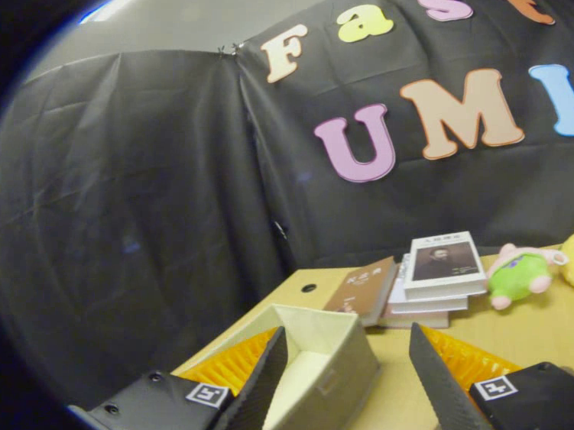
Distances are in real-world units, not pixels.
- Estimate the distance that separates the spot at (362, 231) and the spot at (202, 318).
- 747 mm
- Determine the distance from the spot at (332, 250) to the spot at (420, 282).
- 694 mm
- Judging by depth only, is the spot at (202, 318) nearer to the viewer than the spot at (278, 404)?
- no
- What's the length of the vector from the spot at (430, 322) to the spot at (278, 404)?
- 355 mm
